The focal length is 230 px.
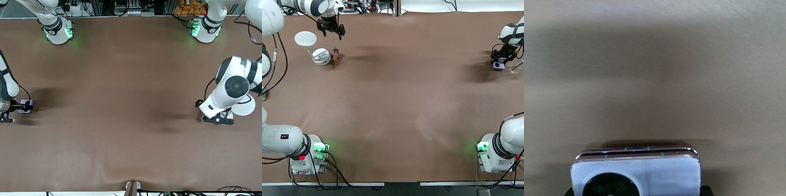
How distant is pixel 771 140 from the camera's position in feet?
0.45

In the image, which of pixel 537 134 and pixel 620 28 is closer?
pixel 620 28

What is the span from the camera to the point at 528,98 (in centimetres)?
13.8

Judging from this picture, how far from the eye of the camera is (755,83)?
0.421 ft

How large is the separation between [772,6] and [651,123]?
90 mm

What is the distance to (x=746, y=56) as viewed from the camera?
0.12 m

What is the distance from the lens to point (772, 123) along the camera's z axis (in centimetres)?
13.4

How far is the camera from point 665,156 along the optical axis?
0.13 meters

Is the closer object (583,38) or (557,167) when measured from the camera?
(583,38)

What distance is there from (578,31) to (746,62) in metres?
0.09

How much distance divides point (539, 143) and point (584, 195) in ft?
0.16

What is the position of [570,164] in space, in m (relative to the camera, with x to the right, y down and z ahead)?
(-0.056, 0.045, 0.150)

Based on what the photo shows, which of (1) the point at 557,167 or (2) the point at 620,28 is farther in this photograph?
(1) the point at 557,167

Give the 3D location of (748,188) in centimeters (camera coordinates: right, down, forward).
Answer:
(6.2, 6.0, 14.8)

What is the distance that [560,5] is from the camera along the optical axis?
12.2cm

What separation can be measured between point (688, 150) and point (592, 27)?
8.7cm

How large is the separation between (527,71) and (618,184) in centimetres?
8.4

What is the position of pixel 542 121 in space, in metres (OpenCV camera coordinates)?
(-0.070, 0.015, 0.142)

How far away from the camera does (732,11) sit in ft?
0.39

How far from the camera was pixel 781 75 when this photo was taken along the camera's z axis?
126mm

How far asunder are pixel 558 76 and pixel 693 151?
90mm
